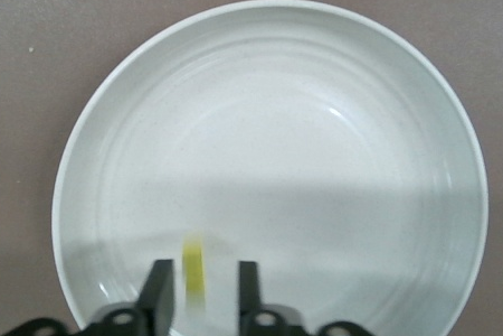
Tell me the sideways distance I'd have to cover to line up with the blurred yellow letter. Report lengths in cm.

That's 0.8 centimetres to the left.

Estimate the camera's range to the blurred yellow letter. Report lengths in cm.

The depth is 21.2 centimetres.

